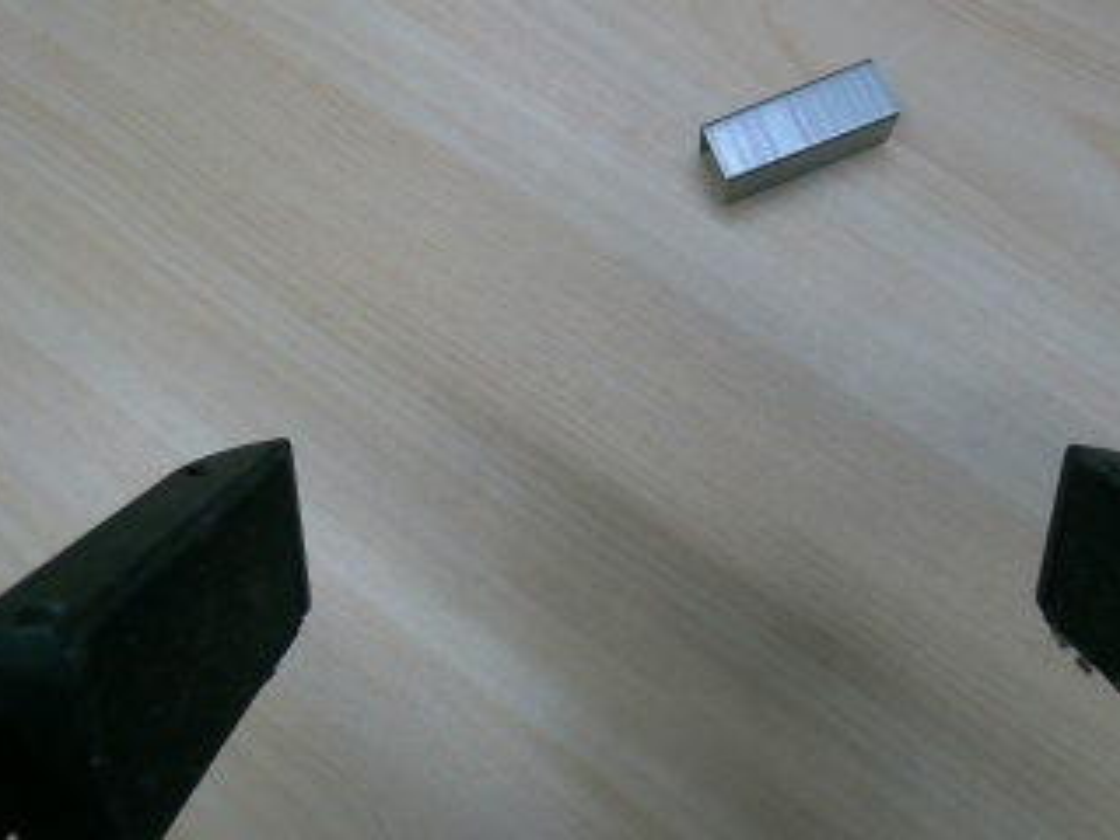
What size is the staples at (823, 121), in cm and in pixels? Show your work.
True span ≈ 3.5 cm
Opposite edges: (713, 165), (892, 94)
Apparent span = √((892 − 713)² + (165 − 94)²) = 193 px
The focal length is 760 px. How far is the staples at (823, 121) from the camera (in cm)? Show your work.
Distance = focal length × true span ÷ apparent span = 760 × 3.5 ÷ 193 = 13.8 cm
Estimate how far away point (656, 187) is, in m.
0.15
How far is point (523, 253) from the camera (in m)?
0.15
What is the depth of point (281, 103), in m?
0.16
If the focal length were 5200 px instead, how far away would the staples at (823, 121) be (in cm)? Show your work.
Distance = focal length × true span ÷ apparent span = 5200 × 3.5 ÷ 193 = 94.3 cm
